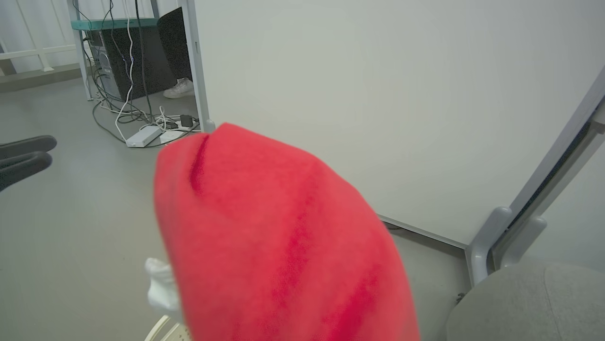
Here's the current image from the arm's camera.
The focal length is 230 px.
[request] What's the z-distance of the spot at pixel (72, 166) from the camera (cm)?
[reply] ~96.2 centimeters
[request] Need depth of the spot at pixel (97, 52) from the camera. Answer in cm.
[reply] ~141.5 centimeters
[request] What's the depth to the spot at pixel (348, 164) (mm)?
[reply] ~701 millimeters
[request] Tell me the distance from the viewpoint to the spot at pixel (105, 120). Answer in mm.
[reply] ~1334 millimeters
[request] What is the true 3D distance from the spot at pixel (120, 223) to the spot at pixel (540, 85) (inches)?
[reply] ~45.3 inches
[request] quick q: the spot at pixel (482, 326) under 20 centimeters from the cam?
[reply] No
